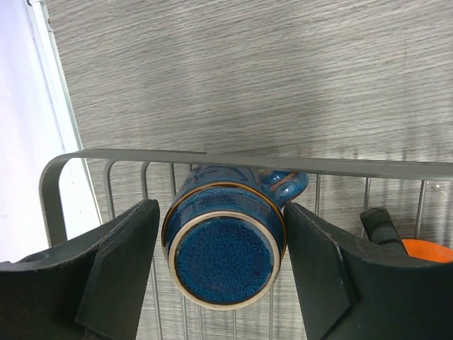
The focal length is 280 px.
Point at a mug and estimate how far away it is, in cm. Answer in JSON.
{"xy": [224, 233], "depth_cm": 11.7}
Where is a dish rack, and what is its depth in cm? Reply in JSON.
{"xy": [54, 229], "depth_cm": 13.5}
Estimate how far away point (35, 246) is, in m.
0.28
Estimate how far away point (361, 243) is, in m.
0.09
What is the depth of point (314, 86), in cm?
18.9
